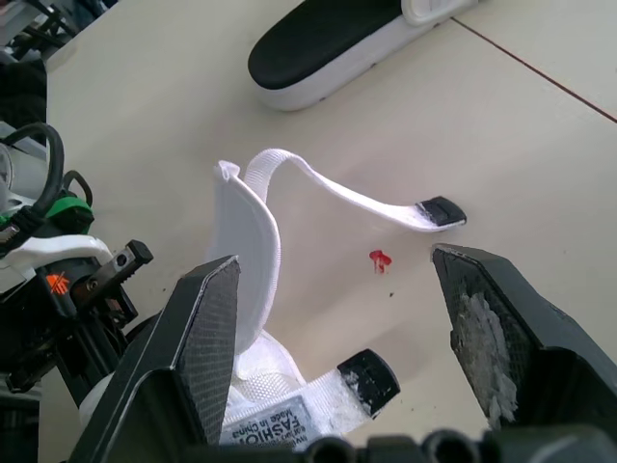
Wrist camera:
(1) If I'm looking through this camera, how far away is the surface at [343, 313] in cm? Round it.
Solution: Depth: 19 cm.
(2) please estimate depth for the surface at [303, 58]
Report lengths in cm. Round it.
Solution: It's roughly 26 cm from the lens.
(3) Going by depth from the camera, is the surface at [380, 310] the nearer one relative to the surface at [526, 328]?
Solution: no
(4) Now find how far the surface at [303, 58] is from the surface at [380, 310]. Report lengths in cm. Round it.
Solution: Just about 18 cm.
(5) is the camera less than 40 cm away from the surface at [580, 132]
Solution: yes
